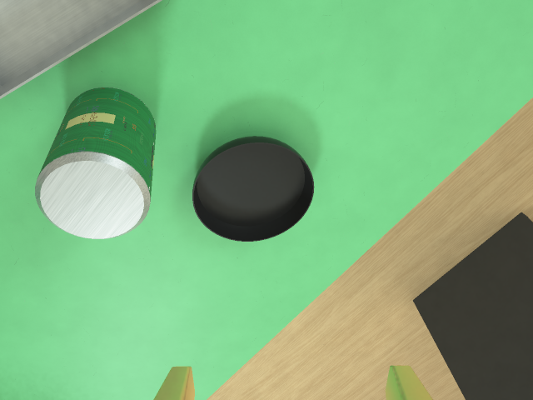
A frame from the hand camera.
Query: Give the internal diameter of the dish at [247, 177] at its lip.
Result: approx. 5 inches
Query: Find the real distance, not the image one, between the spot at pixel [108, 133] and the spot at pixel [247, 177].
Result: approx. 6 inches
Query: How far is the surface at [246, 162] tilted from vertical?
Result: approx. 90 deg
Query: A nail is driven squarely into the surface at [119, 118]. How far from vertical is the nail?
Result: approx. 90 deg
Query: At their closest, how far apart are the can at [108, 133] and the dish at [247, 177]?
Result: approx. 2 inches
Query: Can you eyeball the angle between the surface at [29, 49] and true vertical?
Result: approx. 90 deg
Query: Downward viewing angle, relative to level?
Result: approx. 52 deg
